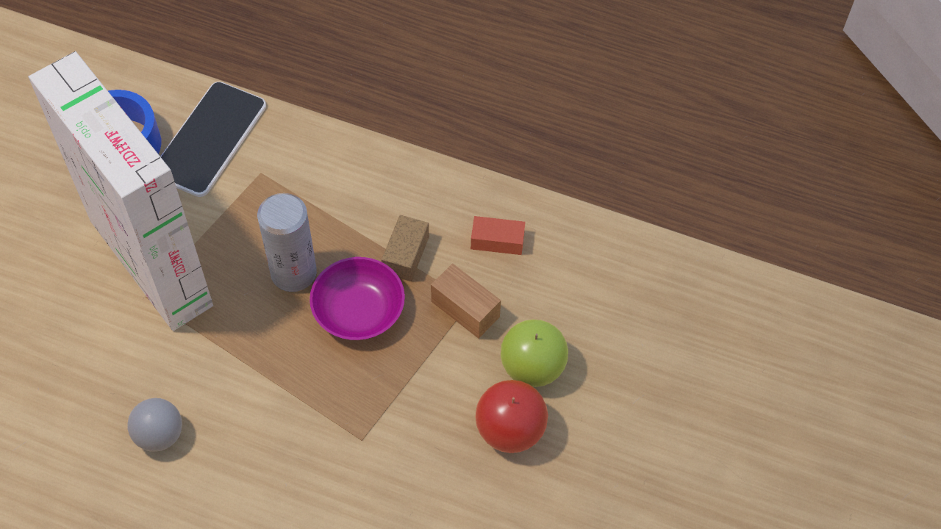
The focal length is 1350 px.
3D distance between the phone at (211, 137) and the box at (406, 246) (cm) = 30
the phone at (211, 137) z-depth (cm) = 165
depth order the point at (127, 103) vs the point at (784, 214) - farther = point at (784, 214)
